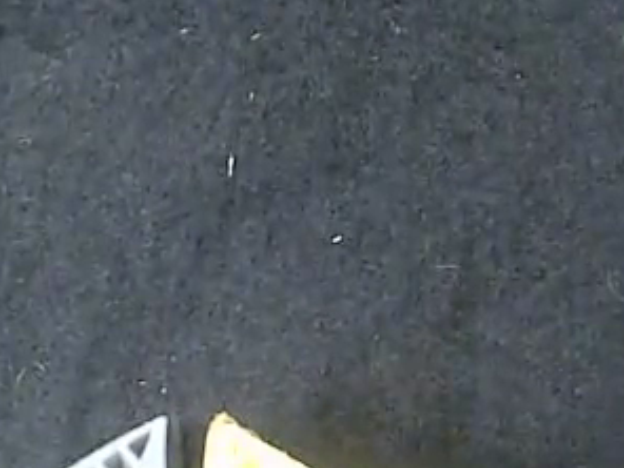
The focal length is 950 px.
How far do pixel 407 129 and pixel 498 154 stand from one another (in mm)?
18

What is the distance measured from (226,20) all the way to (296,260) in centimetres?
5.3

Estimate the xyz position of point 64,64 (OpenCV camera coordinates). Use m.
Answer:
(-0.051, -0.035, 0.195)

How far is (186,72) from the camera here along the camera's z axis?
195mm

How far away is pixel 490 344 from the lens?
18.1 centimetres

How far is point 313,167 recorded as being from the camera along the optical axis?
19.0 centimetres

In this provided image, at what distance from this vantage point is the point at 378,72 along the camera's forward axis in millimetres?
197

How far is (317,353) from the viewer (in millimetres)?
178

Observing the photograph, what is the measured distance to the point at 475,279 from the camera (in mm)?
185

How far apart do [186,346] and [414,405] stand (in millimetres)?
43

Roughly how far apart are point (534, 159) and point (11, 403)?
11.1 cm

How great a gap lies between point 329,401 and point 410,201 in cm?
4.4

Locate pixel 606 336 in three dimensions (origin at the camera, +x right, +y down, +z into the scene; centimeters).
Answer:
(5.5, 1.9, 18.3)

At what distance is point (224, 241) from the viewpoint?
18.5 centimetres

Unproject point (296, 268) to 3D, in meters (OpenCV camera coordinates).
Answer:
(-0.003, 0.007, 0.184)

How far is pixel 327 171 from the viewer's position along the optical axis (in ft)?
0.62

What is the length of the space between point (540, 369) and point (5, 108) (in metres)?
0.12

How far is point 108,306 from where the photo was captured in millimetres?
180
